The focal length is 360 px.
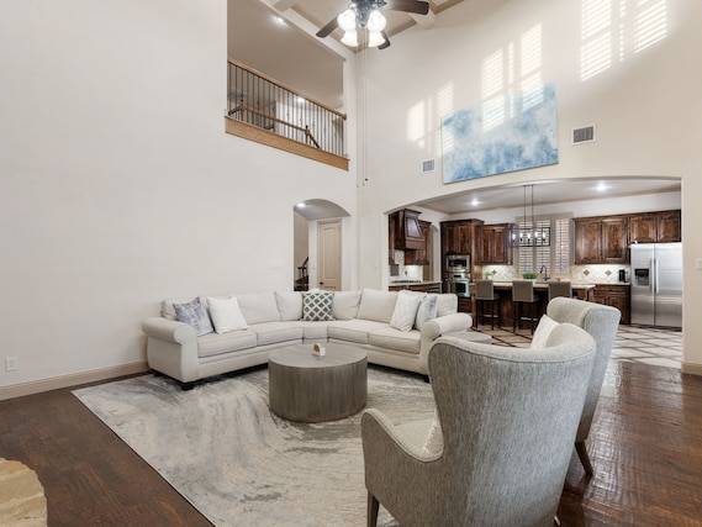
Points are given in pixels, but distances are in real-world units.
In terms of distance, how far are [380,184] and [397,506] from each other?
6.24m

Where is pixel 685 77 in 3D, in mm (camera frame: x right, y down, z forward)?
(3841, -2138, 4027)

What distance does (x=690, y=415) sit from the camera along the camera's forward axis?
2.86 m

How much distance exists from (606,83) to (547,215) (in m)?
4.60

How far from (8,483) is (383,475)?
1.17 meters

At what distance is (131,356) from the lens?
4293 mm

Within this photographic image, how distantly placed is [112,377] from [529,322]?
276 inches

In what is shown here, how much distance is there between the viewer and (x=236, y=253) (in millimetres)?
5349

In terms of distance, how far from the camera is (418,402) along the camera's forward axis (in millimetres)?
3209

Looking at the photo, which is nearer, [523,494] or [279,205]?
[523,494]

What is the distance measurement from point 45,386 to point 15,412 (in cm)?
56

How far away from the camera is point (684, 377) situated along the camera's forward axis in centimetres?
385

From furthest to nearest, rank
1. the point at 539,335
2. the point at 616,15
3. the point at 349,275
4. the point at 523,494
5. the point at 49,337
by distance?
the point at 349,275
the point at 616,15
the point at 49,337
the point at 539,335
the point at 523,494

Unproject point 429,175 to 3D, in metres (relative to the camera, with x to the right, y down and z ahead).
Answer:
(1.40, -1.55, 6.38)

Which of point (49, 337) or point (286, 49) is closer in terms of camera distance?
point (49, 337)

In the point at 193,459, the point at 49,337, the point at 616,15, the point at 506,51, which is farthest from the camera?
the point at 506,51

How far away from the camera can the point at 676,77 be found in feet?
13.4

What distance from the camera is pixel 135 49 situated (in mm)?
4399

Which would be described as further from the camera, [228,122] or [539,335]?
[228,122]

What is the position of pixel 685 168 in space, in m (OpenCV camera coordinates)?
(3.85, -1.09, 4.04)

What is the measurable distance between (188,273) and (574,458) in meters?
4.48

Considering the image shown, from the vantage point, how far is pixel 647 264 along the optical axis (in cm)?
709

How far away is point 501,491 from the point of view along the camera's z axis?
3.64ft
